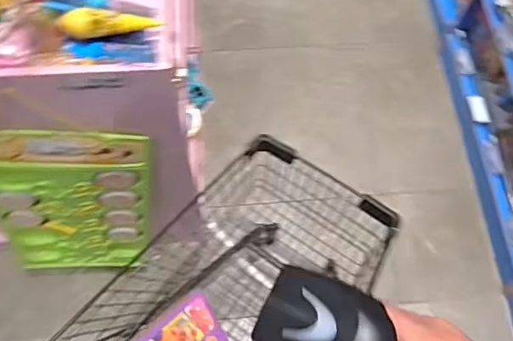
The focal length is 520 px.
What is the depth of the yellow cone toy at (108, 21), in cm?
75.4
